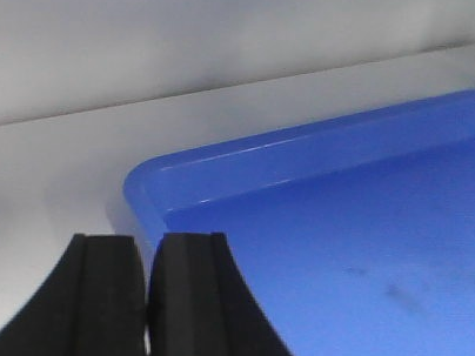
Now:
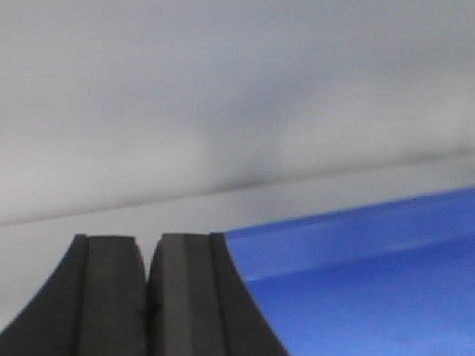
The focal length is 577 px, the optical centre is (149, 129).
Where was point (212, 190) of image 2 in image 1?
[168, 93]
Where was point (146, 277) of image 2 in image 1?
on the gripper
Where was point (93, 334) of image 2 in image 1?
on the gripper
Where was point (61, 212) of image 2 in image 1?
[3, 119]
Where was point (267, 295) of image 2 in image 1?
[222, 219]
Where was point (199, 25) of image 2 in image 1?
out of view
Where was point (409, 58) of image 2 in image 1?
out of view
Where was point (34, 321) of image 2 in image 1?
on the gripper
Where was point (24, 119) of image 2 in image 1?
out of view
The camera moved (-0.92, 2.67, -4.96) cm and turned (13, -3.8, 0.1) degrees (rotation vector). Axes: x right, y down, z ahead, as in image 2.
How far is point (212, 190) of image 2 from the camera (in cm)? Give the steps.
Same point in image 1: (168, 93)
Lens distortion: small
Without the rotation = (168, 93) rotated by (-13, 3.8, -0.1) degrees = (207, 225)
Disparity in y = 225 − 190 = 35 px
Pixels from centre = 225 − 129 = 96 px
Depth = (focal length × move down − pixels from centre × move ahead) ÷ disparity = (577 × 2.67 − 96 × (-4.96)) ÷ 35 = (1540.59 − (-476.16)) ÷ 35 = 2016.75 ÷ 35 = 57.6 cm
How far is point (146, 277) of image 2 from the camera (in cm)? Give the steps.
Same point in image 1: it moves with the camera, so can't triangulate
Depth ≈ 10.3 cm
